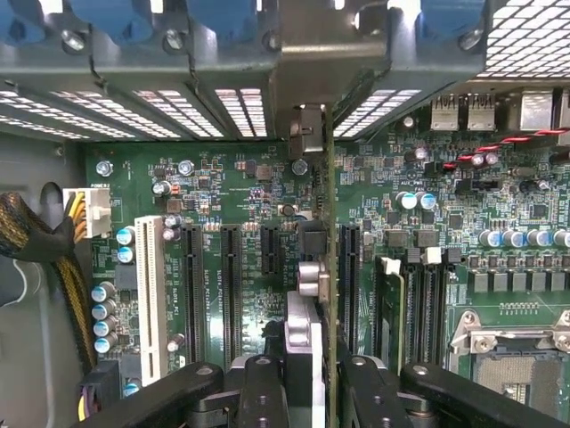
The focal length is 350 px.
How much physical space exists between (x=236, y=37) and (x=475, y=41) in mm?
49

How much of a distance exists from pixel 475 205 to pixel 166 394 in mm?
173

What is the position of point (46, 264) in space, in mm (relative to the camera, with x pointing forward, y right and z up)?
(160, -109, -21)

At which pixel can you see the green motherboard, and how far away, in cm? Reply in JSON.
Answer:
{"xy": [222, 183], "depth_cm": 18.3}

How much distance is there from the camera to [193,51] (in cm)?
7.2

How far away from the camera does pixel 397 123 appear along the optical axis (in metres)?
0.175

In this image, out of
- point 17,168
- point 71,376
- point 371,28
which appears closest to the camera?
point 371,28

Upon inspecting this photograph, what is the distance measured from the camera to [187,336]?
0.186 meters

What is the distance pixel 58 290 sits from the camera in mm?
168

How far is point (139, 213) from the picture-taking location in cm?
18.3

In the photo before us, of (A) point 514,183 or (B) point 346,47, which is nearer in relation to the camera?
(B) point 346,47

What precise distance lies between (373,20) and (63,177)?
0.542 ft

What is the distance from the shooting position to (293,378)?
109 mm

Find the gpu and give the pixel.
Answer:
(329, 223)

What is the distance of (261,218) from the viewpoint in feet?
0.605

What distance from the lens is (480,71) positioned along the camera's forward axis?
7.5 centimetres

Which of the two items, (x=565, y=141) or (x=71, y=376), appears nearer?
(x=565, y=141)

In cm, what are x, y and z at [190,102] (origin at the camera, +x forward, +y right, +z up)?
(9.9, -2.7, 3.3)

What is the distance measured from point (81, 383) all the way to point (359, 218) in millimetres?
160
